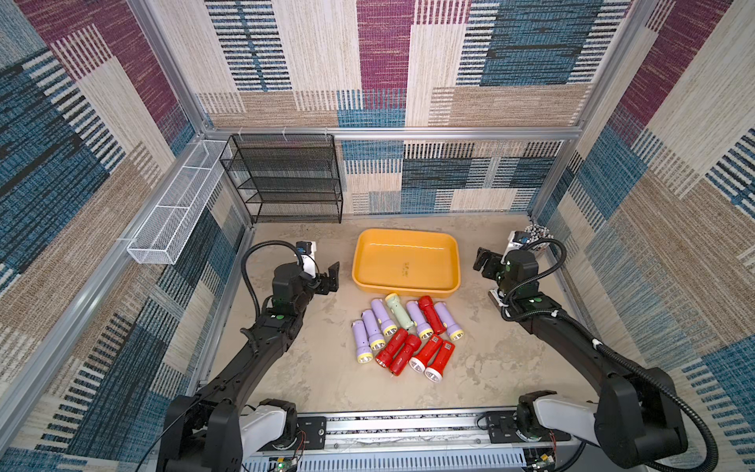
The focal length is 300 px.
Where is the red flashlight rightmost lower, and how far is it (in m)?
(433, 372), 0.798 m
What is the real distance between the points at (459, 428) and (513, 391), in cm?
17.8
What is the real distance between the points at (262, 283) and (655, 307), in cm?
112.2
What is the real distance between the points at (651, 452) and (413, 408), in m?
0.493
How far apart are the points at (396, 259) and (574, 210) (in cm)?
63.1
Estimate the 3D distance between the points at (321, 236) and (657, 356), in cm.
105.0
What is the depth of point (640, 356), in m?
0.769
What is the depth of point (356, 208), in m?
1.232
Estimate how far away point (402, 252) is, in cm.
112.1
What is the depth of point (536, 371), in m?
0.840
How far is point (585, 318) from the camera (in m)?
0.980
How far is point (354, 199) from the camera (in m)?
1.202
